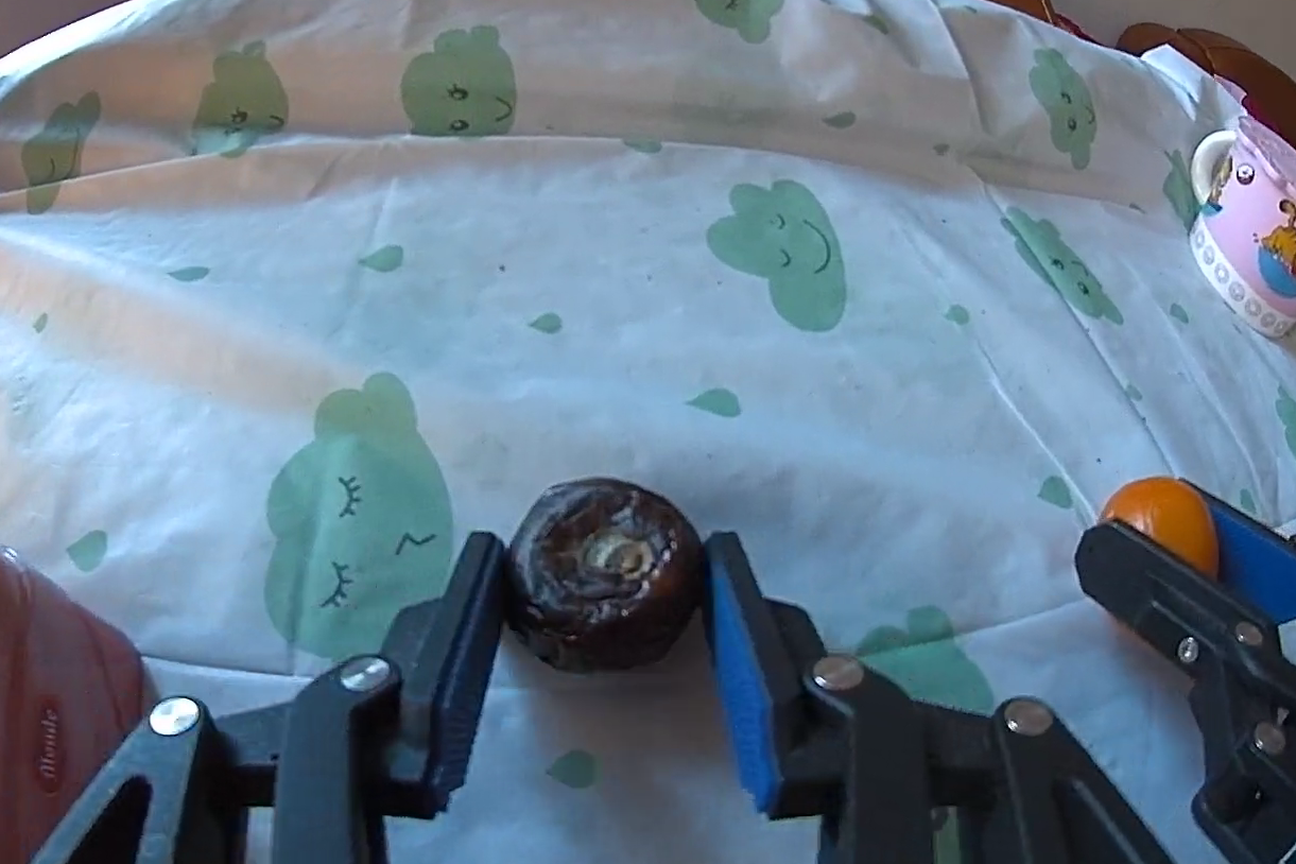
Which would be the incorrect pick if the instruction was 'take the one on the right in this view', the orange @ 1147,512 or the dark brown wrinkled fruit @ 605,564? the dark brown wrinkled fruit
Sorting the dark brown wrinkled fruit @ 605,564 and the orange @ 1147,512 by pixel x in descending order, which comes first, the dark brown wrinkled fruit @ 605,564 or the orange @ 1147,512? the orange
